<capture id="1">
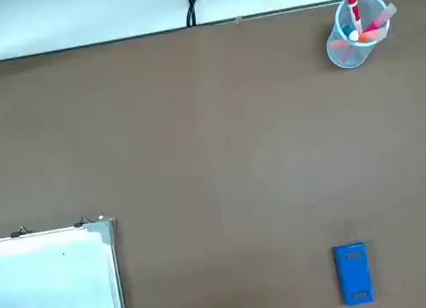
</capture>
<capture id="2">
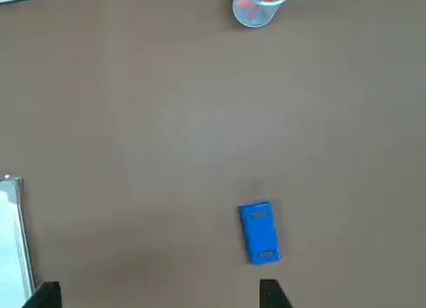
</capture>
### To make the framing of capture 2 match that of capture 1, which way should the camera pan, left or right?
left

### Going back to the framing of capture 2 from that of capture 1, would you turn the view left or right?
right

